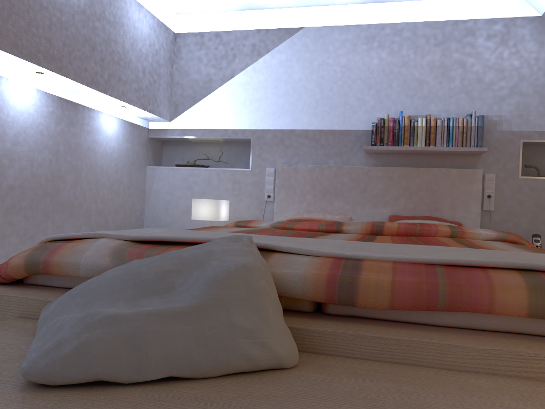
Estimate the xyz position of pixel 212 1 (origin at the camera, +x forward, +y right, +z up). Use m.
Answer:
(4.10, -0.52, 1.76)

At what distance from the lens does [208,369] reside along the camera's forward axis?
0.82m

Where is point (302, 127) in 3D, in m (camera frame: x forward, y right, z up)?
(4.11, 0.26, 0.67)

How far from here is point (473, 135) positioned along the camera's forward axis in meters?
3.58

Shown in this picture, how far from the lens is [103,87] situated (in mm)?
3372

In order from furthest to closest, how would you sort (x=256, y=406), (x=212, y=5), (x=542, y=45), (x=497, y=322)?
1. (x=212, y=5)
2. (x=542, y=45)
3. (x=497, y=322)
4. (x=256, y=406)

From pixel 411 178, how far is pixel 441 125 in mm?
467

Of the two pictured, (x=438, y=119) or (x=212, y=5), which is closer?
(x=438, y=119)

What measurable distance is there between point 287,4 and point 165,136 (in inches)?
63.3

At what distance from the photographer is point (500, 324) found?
1038mm

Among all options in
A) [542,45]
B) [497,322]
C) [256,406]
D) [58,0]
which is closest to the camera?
[256,406]

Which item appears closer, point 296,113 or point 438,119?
point 438,119

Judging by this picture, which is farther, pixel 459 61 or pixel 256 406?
pixel 459 61

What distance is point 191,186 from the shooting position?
4.35 m

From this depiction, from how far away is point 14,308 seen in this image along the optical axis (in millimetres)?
1194

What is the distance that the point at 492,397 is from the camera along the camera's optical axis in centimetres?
81

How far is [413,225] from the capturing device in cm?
283

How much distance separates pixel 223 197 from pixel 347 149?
1178 millimetres

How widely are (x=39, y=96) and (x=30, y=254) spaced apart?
2.14 m

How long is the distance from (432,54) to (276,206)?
5.87ft

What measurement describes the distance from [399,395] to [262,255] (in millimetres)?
535

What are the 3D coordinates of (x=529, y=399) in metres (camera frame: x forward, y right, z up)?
(0.81, 0.44, -0.33)

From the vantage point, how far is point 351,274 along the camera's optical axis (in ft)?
3.63
